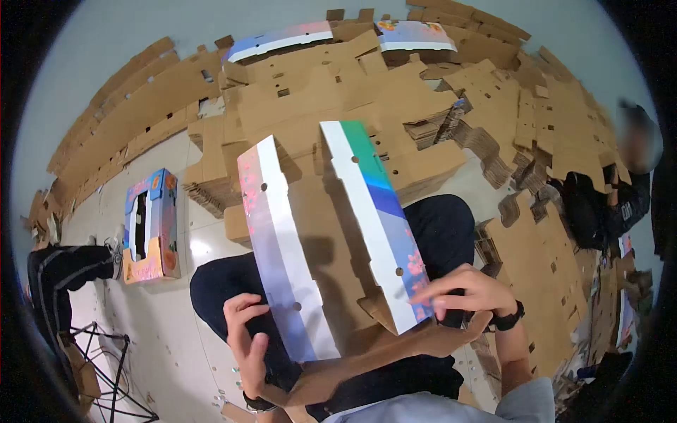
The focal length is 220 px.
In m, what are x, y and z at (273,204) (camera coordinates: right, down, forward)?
(-0.106, -0.004, 0.335)

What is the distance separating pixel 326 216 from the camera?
0.44m

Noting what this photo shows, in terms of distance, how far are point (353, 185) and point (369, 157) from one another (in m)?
0.07

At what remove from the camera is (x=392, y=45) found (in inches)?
28.47

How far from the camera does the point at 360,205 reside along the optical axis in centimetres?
33.2

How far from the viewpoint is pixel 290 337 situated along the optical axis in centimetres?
28.7

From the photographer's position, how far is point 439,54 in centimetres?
90.3

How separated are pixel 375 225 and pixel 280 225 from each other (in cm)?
14.6

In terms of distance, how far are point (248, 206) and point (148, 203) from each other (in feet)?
1.85

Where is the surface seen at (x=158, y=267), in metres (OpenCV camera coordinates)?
(-0.559, 0.188, 0.470)

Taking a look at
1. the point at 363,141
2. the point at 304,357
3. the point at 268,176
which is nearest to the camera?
the point at 304,357

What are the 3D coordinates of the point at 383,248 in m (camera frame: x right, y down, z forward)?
(0.065, 0.062, 0.316)

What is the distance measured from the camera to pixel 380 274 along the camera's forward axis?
0.30 metres

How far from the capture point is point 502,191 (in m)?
0.72

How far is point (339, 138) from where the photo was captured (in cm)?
37.5

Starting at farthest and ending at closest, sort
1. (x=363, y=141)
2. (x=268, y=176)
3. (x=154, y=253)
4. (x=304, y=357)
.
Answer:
(x=154, y=253), (x=363, y=141), (x=268, y=176), (x=304, y=357)

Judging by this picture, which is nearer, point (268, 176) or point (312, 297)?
point (312, 297)

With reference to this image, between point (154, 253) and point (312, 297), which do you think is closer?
point (312, 297)

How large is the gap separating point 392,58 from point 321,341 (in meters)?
1.02

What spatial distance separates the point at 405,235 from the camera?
0.34m

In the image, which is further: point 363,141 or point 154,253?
point 154,253

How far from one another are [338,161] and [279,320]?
0.904ft

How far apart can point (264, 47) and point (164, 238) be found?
0.78m
